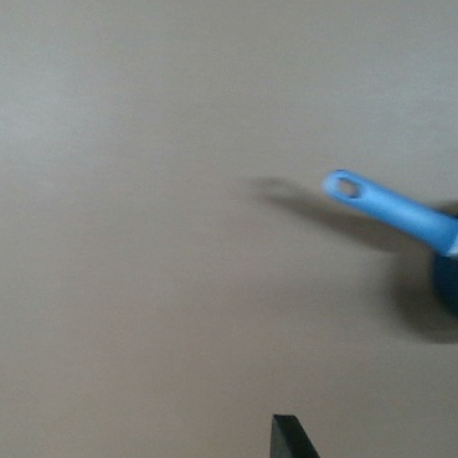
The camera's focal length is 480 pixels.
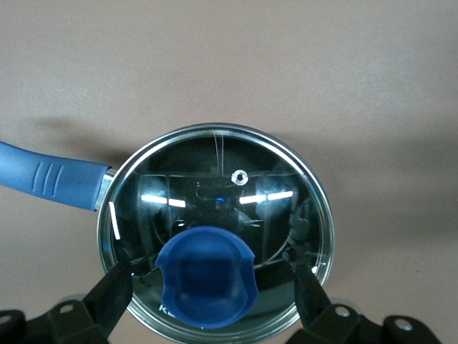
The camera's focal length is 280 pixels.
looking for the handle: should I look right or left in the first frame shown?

Right.

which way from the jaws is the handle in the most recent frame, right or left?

Left.

